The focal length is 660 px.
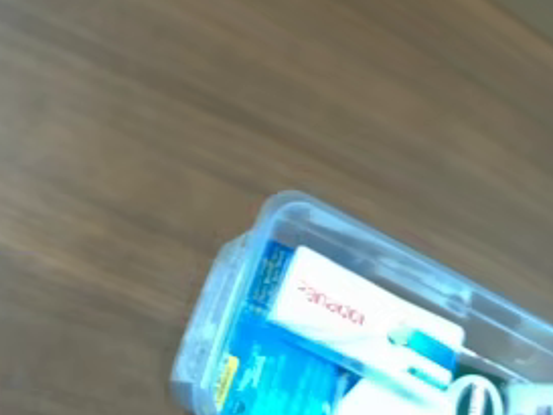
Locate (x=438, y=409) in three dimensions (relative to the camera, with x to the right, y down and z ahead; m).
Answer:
(0.107, 0.132, 0.433)

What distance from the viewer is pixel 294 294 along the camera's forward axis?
38.7cm

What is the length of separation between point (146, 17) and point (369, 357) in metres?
0.270

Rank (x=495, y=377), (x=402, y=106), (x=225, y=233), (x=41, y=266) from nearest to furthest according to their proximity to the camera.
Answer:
(x=41, y=266), (x=225, y=233), (x=495, y=377), (x=402, y=106)

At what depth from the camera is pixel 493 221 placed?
0.546m

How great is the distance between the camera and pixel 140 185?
1.404 feet

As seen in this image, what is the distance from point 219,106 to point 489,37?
28.2 centimetres

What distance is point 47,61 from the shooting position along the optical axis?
0.419 metres

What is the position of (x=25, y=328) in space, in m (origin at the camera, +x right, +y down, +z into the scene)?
(-0.141, 0.068, 0.383)

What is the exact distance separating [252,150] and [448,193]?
174mm

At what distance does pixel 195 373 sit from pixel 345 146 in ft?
0.686

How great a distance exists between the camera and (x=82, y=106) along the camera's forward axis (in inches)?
16.63

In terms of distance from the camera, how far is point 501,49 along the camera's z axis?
59.4cm

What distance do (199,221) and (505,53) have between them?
34.2cm

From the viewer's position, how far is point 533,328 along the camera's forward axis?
0.539 m

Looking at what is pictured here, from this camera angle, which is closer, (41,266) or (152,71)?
(41,266)

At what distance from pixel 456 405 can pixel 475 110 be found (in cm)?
25.2

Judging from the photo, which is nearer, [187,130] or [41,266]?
[41,266]

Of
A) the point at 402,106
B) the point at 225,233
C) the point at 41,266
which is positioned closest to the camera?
the point at 41,266

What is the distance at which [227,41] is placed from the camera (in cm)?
47.6

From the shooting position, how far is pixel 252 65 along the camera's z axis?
48.0 centimetres

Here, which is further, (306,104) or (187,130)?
(306,104)

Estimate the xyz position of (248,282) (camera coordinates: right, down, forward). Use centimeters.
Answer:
(-1.6, 4.3, 38.9)
